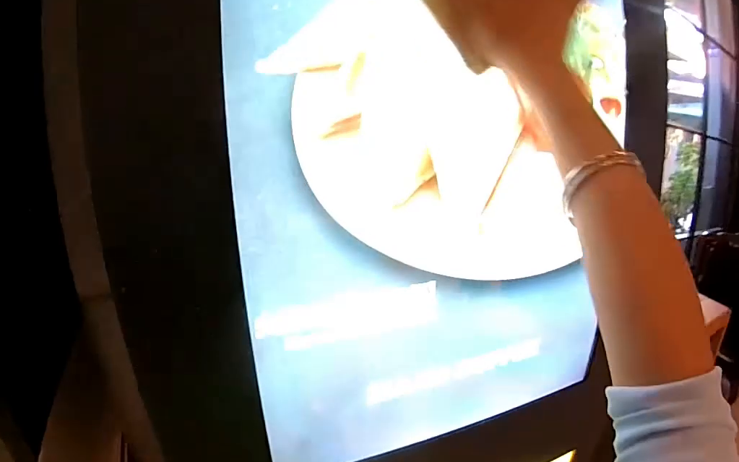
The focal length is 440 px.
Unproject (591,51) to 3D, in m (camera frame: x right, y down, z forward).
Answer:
(0.210, -0.180, 0.362)

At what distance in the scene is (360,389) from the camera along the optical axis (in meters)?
0.353

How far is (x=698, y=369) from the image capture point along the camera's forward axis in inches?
7.03

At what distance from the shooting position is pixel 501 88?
32.1 centimetres

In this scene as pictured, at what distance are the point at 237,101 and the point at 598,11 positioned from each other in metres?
0.350

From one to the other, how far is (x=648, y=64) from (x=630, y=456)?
418mm

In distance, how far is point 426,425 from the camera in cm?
39.4

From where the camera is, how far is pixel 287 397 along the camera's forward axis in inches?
12.66

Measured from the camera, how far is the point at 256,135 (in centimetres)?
26.5

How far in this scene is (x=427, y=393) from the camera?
0.385m

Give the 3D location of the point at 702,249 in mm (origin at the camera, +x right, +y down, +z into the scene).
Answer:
(2332, 4, 2464)

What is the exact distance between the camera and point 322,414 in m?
0.341

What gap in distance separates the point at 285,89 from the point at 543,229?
0.249 m

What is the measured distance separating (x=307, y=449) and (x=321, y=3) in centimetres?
34.2

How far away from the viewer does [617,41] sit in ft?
1.230

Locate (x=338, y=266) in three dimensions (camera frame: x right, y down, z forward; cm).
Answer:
(-2.3, 2.5, 32.0)
